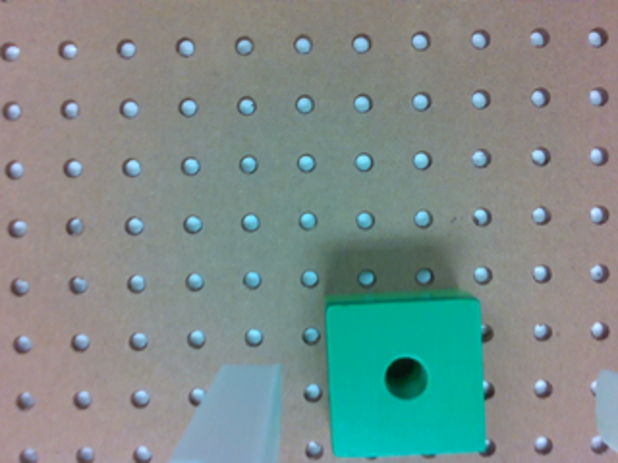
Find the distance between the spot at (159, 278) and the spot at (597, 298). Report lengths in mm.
231
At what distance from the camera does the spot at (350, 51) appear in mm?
255
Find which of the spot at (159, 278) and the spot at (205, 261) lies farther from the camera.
spot at (205, 261)
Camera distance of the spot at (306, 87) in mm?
256
